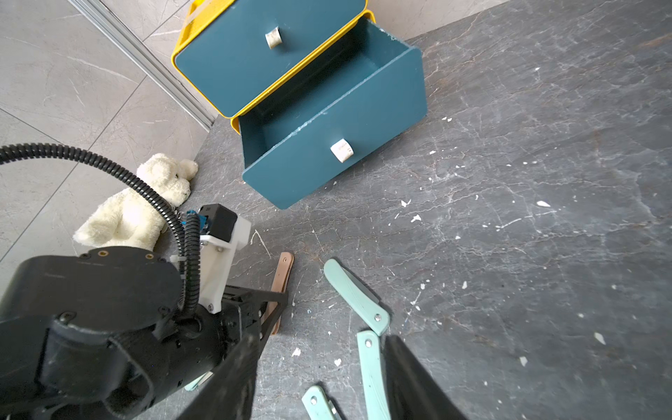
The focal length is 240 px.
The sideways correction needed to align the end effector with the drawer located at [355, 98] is 2.9 cm right.
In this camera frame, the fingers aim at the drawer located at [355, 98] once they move up.
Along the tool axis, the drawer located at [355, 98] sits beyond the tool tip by 18.6 cm.
